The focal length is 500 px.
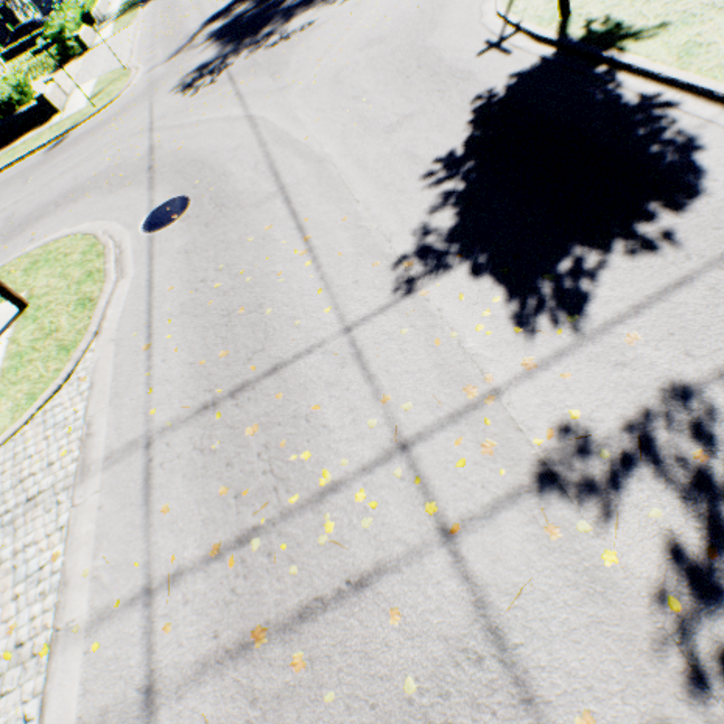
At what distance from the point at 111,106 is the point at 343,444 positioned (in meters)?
18.7

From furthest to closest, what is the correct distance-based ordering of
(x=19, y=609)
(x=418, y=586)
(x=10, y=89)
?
(x=10, y=89), (x=19, y=609), (x=418, y=586)

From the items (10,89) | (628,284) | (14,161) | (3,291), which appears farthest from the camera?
(10,89)

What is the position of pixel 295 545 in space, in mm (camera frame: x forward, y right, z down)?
(4602, -565, 1582)

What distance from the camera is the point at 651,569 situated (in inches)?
132

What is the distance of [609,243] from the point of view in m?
5.03

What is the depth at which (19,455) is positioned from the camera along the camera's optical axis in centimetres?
710

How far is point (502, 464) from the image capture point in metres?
4.20

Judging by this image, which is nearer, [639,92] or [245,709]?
[245,709]

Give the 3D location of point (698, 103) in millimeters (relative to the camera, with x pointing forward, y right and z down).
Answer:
(5711, 4256, -3269)

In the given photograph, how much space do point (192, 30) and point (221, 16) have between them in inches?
60.0

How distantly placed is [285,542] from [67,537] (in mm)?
2756

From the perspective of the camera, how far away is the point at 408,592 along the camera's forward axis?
3.96m

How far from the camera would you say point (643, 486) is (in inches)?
143

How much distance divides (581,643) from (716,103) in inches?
246

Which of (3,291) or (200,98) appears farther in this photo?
(200,98)

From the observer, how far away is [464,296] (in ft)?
17.9

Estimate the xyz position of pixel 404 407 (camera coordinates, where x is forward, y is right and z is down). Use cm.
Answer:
(495, 43, 42)

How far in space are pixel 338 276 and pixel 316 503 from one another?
10.1 feet

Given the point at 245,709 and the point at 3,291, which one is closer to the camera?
the point at 245,709

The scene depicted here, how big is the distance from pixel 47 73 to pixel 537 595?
126 ft

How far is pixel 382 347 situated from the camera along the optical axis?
553 cm

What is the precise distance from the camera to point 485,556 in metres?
3.86
